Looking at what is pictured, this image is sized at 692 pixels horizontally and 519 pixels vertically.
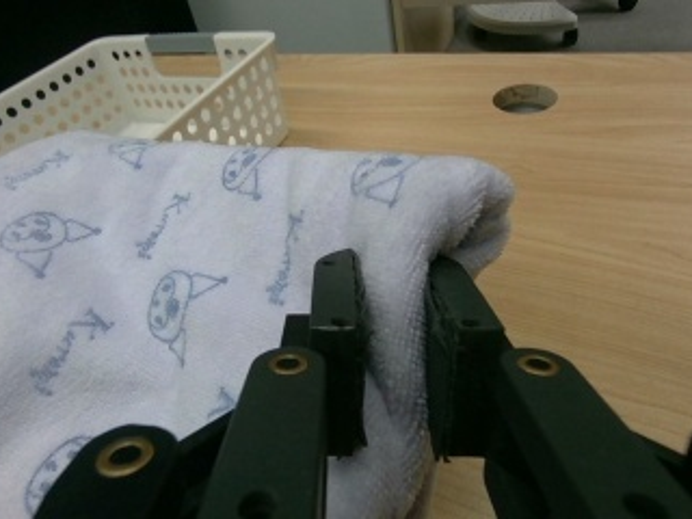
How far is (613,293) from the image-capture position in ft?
0.766

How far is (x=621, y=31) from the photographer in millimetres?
1626

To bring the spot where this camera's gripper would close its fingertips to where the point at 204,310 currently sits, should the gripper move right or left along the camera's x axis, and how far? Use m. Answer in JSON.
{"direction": "left", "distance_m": 0.042}

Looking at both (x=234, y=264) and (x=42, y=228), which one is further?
(x=42, y=228)

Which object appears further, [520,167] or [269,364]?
[520,167]

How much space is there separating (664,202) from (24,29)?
4.264 feet

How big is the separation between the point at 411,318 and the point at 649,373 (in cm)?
16.8

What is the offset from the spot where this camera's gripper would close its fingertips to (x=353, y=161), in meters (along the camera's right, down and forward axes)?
(-0.006, -0.032, 0.010)

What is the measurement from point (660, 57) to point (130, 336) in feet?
1.482

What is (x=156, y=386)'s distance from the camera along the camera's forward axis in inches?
4.06

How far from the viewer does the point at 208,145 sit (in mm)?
169

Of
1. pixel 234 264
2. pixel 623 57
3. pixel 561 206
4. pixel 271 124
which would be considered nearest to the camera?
pixel 234 264

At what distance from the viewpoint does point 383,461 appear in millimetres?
81

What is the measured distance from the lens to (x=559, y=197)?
289 mm

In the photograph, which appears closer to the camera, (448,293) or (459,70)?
(448,293)

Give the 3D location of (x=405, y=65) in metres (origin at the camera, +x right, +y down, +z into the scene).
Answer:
(0.058, -0.190, 0.460)

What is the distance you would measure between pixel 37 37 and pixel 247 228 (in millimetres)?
1282

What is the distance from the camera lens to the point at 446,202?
96 millimetres

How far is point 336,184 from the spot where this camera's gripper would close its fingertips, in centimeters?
2.8

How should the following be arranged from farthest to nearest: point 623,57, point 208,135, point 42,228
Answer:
point 623,57 → point 208,135 → point 42,228

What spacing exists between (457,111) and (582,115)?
9.3 centimetres

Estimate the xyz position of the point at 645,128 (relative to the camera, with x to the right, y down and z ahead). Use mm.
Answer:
(205, -90, 321)

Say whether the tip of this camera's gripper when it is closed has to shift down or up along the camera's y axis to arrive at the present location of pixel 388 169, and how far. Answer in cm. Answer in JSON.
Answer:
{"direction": "up", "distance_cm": 2.7}

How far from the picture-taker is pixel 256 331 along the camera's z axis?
0.333 feet

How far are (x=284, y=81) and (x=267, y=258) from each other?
41.9 centimetres

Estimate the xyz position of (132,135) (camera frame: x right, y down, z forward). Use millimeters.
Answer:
(-210, -122, 459)

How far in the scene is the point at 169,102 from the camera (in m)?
0.441
